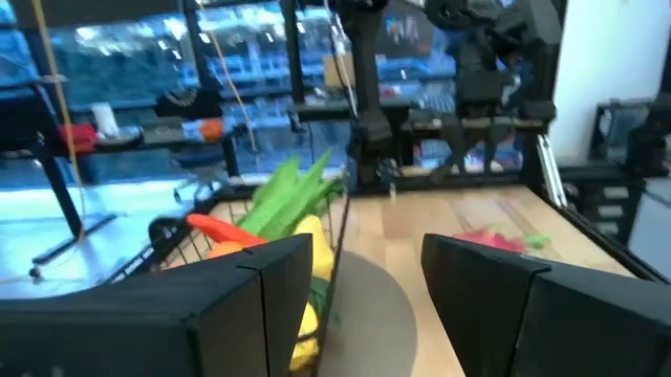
In camera coordinates, pixel (67, 54) has a depth of 3.3 meters.
The distance of pixel (519, 296) from pixel (231, 75) is about 3.8 meters.
Seen from the camera, pixel (18, 248) lies at a depth of 2.6 meters.
The depth at pixel (231, 75) is 3.5 meters.
